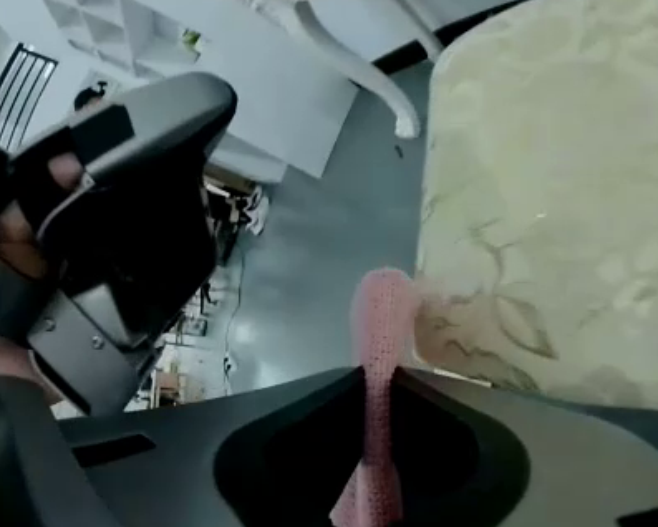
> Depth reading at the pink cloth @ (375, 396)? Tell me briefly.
Estimated at 10.0 centimetres.
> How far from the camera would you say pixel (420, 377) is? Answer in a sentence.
The depth is 9.2 centimetres.
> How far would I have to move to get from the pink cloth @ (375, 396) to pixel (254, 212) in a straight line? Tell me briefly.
About 193.4 centimetres.
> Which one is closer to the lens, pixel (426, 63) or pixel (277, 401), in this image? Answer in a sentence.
It looks like pixel (277, 401) is nearer.
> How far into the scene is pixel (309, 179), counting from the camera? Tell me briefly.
About 136.9 centimetres from the camera.
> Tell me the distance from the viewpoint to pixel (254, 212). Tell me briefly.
About 189.1 centimetres from the camera.
